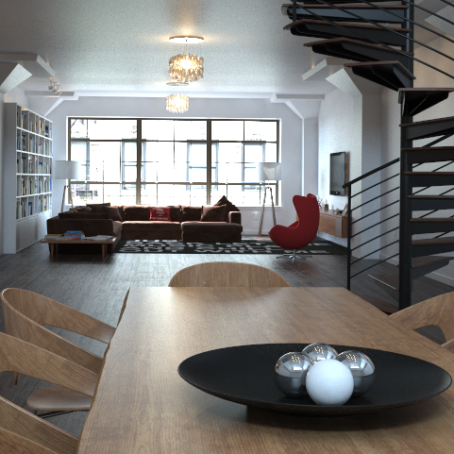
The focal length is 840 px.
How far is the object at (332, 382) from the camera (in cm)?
175.3
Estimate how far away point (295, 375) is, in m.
1.787
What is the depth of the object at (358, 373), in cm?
183.2
